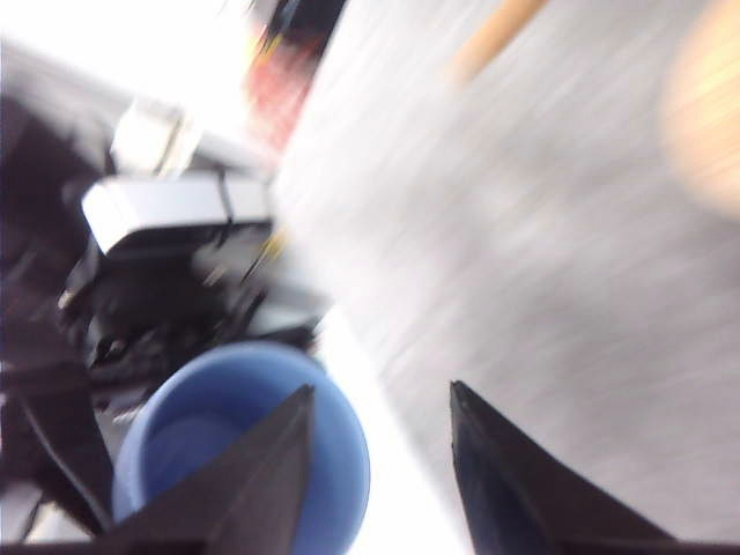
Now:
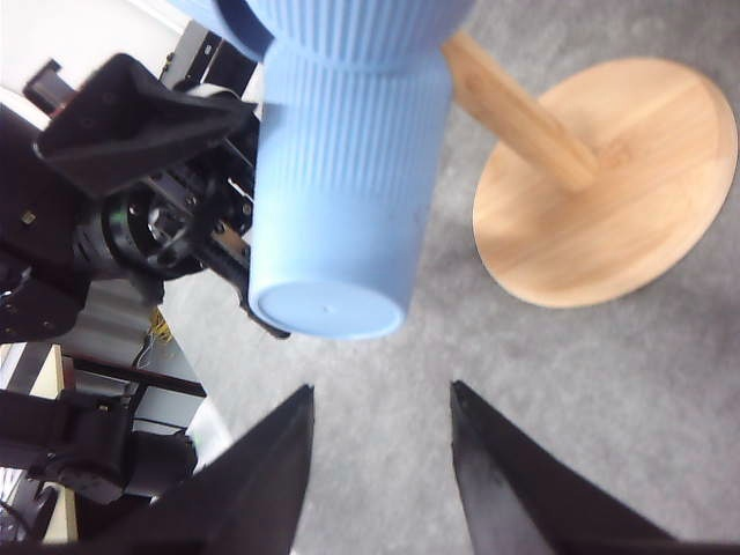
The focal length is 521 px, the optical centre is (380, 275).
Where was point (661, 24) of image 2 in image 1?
out of view
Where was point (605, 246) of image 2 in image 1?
out of view
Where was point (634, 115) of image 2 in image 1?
out of view
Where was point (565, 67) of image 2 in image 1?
out of view
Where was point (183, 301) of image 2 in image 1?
[294, 220]
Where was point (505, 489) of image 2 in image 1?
on the gripper
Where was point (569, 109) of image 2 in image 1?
out of view
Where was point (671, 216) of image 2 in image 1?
out of view
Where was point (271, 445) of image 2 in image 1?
on the gripper
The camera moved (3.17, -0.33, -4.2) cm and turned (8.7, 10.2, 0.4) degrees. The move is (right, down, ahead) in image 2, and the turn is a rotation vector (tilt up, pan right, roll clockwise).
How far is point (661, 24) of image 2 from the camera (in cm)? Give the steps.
Match in image 1: out of view, so can't triangulate
Estimated depth ≈ 30.5 cm
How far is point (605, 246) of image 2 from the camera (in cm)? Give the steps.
Match in image 1: out of view, so can't triangulate
Estimated depth ≈ 26.8 cm
